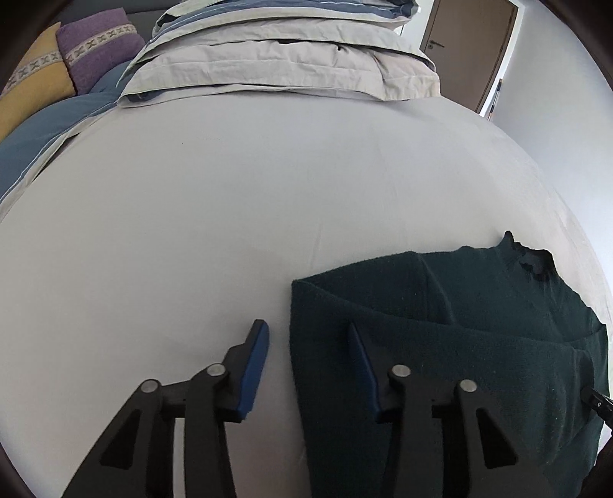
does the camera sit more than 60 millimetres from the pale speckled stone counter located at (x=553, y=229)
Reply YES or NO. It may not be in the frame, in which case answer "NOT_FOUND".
NOT_FOUND
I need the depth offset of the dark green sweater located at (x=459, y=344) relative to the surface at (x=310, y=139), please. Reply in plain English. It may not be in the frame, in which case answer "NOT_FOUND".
-97 millimetres, approximately.
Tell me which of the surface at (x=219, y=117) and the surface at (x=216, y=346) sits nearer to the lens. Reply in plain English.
The surface at (x=216, y=346) is closer to the camera.
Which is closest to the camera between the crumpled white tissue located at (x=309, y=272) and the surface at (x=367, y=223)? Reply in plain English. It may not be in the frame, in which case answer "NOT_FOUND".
NOT_FOUND
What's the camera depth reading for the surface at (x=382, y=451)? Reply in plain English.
About 97 millimetres.
